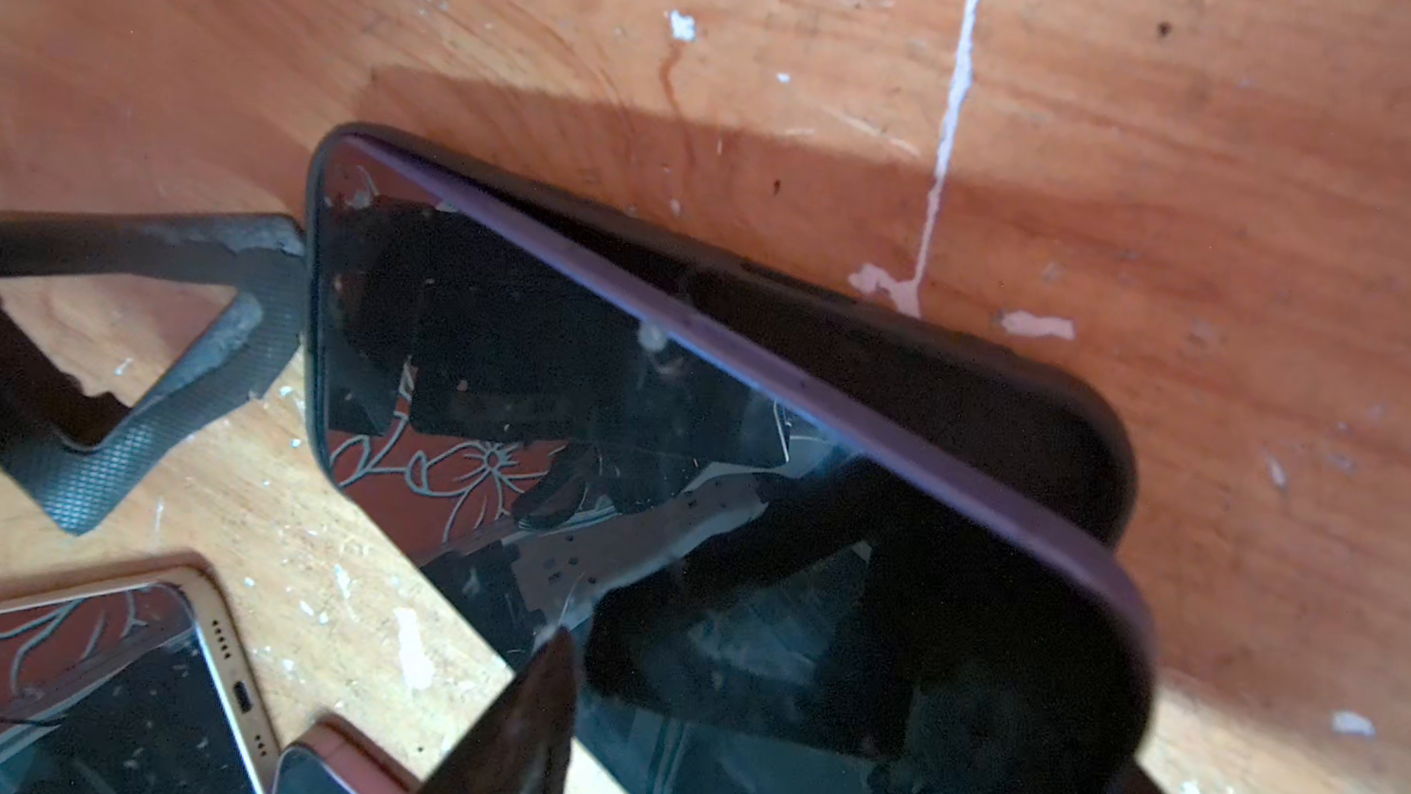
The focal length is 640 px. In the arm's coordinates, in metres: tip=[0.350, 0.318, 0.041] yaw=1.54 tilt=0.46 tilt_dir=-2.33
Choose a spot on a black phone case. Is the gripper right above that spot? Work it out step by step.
Black phone case: pixel (998, 407)
Spot straight below the gripper: (820, 585)
Offset right in the image ≈ 0.029 m
Offset up in the image ≈ 0.036 m
Image right, in the arm's axes = (cos(yaw), sin(yaw)) = (cos(1.54), sin(1.54)) = (0.031, 1.000)
Image up, in the arm's axes = (-sin(yaw), cos(yaw)) = (-1.000, 0.031)
Move = offset right * image right + offset up * image up = 0.029 * (0.031, 1.000) + 0.036 * (-1.000, 0.031) = (-0.035, 0.030) m
Target = tip + move = (0.350, 0.318) + (-0.035, 0.030) = (0.315, 0.348) m
Distance to move = sqrt((-0.035)^2 + 0.030^2) = 0.046 m
Lined up (within 0.02 m)? 0.046 >= 0.02, so no
